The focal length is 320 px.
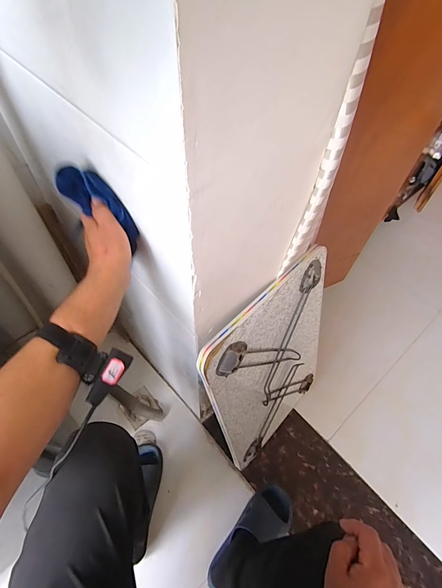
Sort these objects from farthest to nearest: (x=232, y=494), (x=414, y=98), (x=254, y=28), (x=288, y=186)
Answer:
(x=232, y=494)
(x=414, y=98)
(x=288, y=186)
(x=254, y=28)

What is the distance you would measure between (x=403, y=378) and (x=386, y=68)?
1.026 meters

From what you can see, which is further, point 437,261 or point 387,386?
point 437,261

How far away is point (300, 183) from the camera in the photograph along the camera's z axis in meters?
0.451

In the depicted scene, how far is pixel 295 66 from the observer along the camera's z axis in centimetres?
30.8

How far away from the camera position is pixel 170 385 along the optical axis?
1.074m

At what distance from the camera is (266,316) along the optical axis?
0.631 meters

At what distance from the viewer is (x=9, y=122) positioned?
2.399ft

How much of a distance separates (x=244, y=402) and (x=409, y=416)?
619mm

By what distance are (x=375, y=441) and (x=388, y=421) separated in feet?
0.260

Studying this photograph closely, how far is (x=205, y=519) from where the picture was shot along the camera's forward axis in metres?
0.886

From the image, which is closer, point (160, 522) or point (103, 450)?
point (103, 450)

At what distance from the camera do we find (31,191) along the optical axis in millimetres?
863

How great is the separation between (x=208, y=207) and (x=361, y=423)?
0.976 meters

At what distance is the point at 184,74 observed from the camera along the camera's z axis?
0.226m

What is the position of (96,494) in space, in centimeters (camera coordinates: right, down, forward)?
(-18.7, 30.3, 48.2)

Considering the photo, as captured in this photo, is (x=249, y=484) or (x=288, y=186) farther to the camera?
(x=249, y=484)

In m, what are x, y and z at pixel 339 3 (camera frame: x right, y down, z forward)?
(0.109, -0.269, 0.295)

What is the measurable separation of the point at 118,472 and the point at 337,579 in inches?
13.20

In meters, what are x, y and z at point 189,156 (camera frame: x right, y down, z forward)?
(-0.028, -0.120, 0.278)

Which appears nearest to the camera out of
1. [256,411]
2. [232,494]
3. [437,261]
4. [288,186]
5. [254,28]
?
[254,28]

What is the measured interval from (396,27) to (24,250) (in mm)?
899

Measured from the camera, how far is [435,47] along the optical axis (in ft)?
1.735
